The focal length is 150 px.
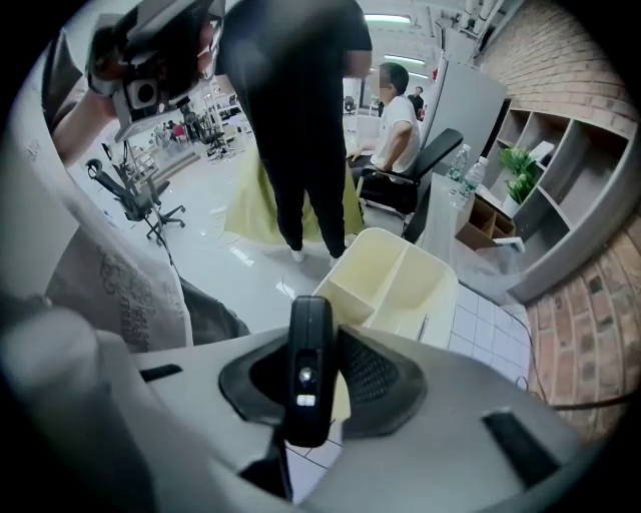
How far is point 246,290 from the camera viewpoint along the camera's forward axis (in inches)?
38.68

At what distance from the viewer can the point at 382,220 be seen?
1397mm

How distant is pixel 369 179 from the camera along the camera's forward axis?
3.287ft

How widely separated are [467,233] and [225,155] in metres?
3.455

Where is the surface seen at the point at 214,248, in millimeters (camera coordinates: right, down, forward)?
(-959, -41, 1143)

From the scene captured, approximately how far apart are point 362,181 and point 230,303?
1249 millimetres

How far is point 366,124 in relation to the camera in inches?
40.62

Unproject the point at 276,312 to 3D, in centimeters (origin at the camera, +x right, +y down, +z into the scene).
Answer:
(-31.6, 37.8, 92.2)

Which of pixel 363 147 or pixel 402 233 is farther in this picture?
pixel 402 233

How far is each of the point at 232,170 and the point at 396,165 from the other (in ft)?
7.175

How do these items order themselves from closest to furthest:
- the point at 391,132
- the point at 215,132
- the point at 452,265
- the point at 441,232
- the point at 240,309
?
the point at 452,265 → the point at 441,232 → the point at 391,132 → the point at 240,309 → the point at 215,132

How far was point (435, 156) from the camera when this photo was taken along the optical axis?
0.671 meters

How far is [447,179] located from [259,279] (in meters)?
1.343

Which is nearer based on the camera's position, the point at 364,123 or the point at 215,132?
the point at 364,123

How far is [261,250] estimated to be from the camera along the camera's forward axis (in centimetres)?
114.4

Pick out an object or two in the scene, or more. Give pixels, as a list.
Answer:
- box (404, 262)
- remote (307, 346)

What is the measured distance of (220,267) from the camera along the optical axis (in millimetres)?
1061

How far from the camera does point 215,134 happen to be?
6.924ft
